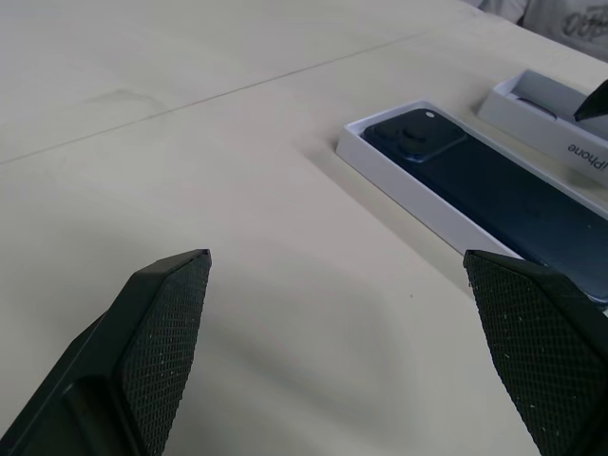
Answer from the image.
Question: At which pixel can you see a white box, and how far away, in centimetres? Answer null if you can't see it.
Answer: (x=399, y=180), 21.4 cm

